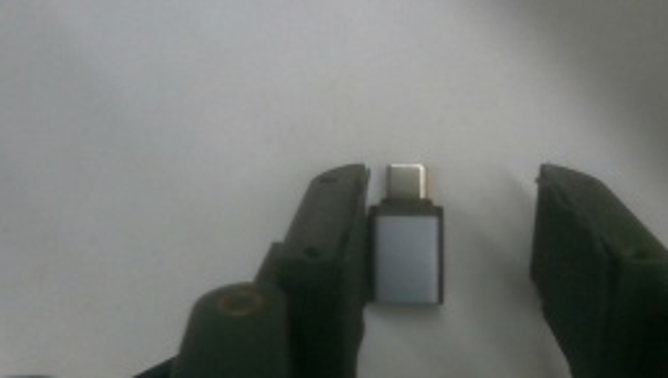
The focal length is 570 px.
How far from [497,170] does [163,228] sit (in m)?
0.068

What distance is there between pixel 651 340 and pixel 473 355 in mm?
44

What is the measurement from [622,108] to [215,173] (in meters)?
0.085

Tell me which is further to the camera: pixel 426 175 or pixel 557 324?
pixel 426 175

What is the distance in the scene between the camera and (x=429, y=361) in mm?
107

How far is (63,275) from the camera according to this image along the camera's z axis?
119 millimetres

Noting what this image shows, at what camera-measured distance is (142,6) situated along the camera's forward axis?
128mm

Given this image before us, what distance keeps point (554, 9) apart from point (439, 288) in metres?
0.064

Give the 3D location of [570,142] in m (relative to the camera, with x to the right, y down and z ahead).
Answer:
(0.048, -0.010, 0.111)

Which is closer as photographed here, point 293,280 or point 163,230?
point 293,280

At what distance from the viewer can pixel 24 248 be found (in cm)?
12.1

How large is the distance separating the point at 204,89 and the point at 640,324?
0.094 metres

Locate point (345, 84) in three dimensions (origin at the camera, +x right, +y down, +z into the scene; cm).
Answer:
(0.3, -2.2, 11.9)

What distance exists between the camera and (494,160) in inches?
4.42

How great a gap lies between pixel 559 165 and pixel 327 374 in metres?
0.064

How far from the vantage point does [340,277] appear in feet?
0.228

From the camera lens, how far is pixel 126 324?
116 mm

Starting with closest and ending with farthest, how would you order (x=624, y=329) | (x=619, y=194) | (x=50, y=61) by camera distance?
(x=624, y=329) < (x=619, y=194) < (x=50, y=61)

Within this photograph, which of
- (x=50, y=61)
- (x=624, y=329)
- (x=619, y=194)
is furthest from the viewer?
(x=50, y=61)

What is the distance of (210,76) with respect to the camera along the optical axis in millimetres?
123

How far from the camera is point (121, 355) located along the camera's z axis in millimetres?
115

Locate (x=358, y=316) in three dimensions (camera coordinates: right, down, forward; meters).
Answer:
(0.004, 0.018, 0.082)
